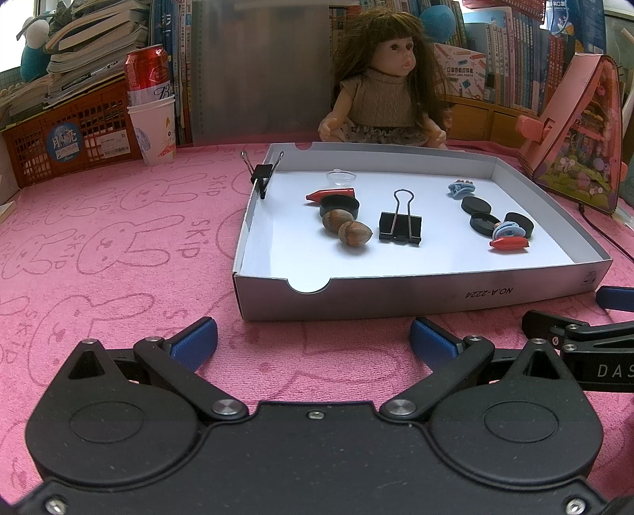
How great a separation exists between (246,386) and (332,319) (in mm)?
60

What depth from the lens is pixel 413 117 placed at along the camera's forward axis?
38.4 centimetres

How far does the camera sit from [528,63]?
41.8 cm

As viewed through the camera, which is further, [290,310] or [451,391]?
[290,310]

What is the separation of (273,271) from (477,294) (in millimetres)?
129

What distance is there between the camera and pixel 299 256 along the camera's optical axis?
207mm

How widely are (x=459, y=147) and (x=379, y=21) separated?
0.906ft

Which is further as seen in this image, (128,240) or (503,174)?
(503,174)

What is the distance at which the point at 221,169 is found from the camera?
1.152 feet

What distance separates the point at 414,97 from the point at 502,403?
1.388ft

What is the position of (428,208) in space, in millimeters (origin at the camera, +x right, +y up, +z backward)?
(110, 41, -272)

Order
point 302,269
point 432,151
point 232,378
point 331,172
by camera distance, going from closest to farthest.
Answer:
1. point 232,378
2. point 302,269
3. point 331,172
4. point 432,151

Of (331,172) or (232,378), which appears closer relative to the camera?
(232,378)

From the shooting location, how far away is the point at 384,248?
219mm

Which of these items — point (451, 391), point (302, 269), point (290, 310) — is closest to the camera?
point (451, 391)

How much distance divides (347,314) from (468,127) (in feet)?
1.600

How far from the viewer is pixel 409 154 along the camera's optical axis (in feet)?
1.090

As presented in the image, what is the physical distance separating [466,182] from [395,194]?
0.088m

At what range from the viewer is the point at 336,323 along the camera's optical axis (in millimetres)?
162

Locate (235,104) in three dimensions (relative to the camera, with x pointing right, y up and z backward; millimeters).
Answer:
(-129, 233, -422)

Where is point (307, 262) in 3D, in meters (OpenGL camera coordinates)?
(-0.006, -0.008, -0.202)

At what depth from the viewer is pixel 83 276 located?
186 millimetres

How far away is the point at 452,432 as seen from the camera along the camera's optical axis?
0.156 ft
